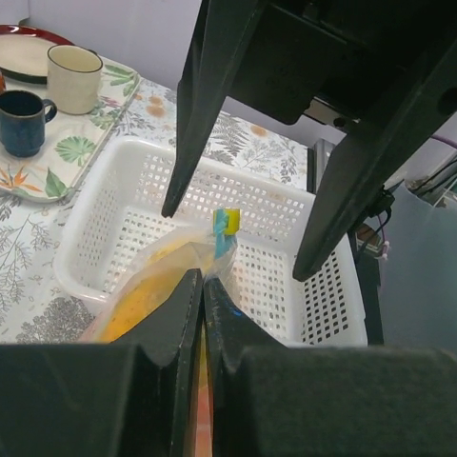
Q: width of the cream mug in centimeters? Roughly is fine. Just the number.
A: 8
